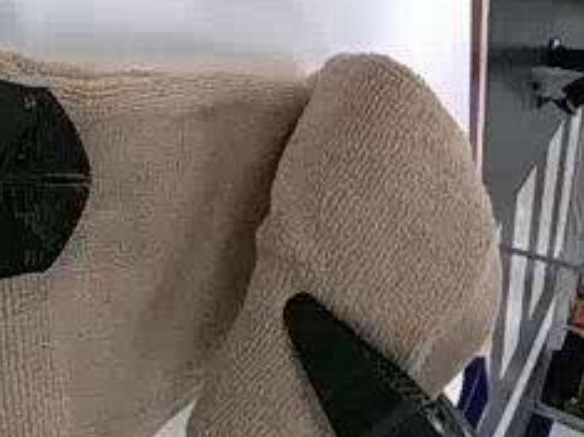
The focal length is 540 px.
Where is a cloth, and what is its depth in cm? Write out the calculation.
Position in the image: (374, 237)
Endpoints: (260, 258), (485, 336)
Size in pixels = sqrt((485 - 260)**2 + (336 - 258)**2) = 238 px
True size ~ 8.5 cm
Distance from the camera = focal length * true size / size in pixels = 540 * 8.5 / 238 = 19.3 cm
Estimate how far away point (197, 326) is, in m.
0.245
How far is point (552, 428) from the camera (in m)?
7.676
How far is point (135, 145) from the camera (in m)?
0.206
